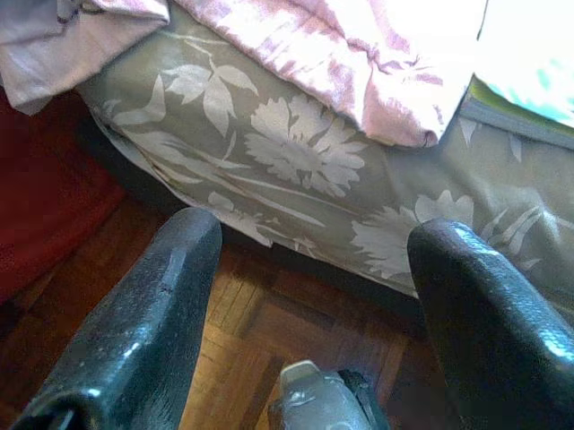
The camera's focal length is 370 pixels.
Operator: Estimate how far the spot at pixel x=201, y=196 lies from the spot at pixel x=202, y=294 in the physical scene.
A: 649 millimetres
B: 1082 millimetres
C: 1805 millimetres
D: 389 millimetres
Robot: D
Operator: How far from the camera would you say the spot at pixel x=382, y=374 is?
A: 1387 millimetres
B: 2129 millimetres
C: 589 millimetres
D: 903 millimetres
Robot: C
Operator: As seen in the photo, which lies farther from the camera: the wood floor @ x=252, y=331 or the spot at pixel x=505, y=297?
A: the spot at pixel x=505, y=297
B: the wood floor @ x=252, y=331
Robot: B
